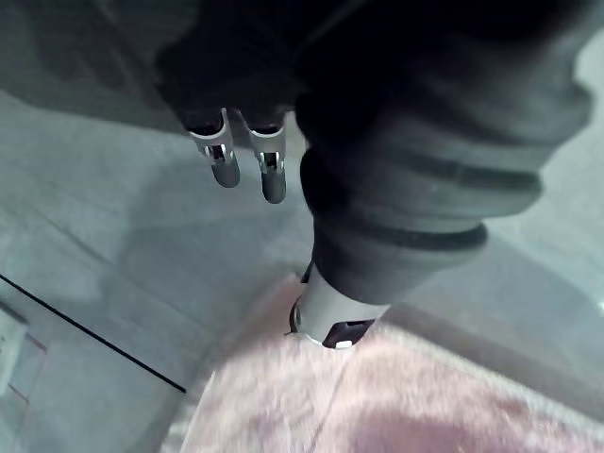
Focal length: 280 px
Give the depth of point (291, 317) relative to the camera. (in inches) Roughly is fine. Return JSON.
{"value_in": 8}

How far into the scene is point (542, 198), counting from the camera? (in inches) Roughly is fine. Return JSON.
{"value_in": 7}

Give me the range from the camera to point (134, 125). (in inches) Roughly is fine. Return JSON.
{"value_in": 11}

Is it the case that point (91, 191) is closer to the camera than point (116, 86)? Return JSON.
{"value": false}

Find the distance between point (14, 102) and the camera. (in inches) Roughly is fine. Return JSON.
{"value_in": 14}

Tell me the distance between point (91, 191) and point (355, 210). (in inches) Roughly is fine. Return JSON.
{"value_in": 13}

